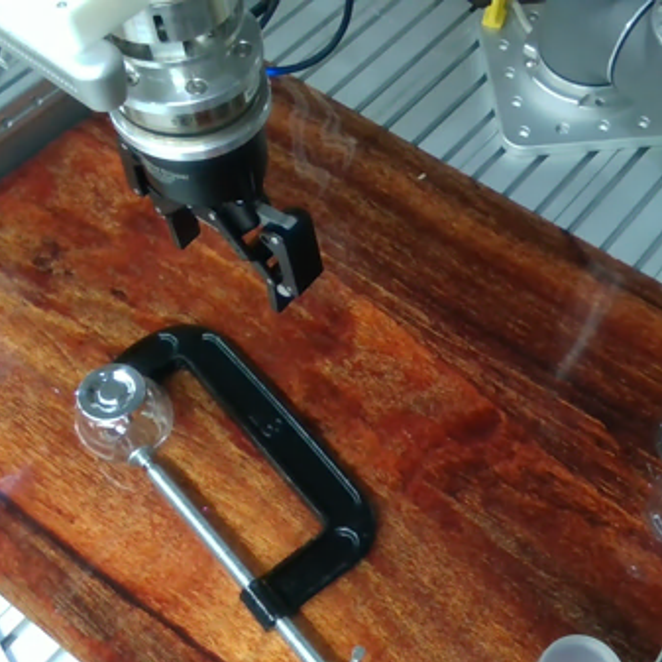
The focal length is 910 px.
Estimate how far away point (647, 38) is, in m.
0.883
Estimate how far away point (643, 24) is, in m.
0.887
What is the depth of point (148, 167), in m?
0.521
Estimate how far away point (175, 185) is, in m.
0.517
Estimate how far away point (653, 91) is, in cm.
89.6
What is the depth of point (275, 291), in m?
0.606
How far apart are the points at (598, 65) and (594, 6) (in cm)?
6.0
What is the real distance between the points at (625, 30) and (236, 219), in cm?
52.5
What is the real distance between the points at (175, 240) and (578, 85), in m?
0.538
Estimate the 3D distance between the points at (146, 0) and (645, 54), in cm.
60.3
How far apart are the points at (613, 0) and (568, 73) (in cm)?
10.4
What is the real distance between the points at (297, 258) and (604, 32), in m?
0.515
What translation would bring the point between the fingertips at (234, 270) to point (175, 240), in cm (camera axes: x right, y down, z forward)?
-4.2, -2.1, 0.1
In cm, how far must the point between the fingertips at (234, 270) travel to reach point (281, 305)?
5.2
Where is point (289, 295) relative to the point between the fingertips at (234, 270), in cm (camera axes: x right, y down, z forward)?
4.4, 2.1, -3.7
